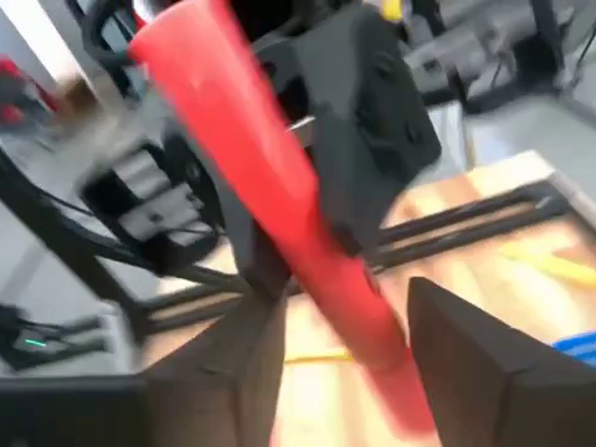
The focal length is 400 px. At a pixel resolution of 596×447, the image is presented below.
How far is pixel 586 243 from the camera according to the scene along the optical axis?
0.570 meters

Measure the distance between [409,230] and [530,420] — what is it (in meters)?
0.649

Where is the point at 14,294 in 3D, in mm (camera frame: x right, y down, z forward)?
(-1774, 447, 2549)

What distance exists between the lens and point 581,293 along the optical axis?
1.693 feet

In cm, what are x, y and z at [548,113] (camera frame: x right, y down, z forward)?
(146.9, -64.5, 229.7)

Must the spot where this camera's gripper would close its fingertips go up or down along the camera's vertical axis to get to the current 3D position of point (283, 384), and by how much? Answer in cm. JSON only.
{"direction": "down", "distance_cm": 20.5}

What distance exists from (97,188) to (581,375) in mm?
162

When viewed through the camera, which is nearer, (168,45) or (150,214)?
(168,45)

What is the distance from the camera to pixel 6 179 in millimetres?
516

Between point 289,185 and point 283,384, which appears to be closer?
point 289,185

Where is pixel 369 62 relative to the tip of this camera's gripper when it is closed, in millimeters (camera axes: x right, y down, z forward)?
(7, -66, 7)

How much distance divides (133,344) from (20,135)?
5.335 metres

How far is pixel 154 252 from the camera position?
17.4 centimetres

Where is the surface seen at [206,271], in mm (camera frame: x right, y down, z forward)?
(-145, 76, 647)

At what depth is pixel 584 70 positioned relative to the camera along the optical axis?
2.528m

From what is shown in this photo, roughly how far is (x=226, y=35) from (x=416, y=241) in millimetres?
635

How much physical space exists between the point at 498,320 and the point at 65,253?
0.632 metres

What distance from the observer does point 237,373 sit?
0.194ft

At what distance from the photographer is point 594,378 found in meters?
0.054

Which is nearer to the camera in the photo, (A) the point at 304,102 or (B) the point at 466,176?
(A) the point at 304,102

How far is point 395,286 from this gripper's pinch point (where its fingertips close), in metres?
0.540

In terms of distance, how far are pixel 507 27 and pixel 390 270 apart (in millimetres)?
547

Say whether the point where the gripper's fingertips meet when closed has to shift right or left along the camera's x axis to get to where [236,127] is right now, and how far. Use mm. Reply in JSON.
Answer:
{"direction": "left", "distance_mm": 26}

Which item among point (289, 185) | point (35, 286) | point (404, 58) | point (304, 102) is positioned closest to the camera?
point (289, 185)

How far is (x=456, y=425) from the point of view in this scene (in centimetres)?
7.7

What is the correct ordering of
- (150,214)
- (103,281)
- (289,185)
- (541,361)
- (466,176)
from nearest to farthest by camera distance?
1. (541,361)
2. (289,185)
3. (150,214)
4. (103,281)
5. (466,176)

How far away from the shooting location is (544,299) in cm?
52.7
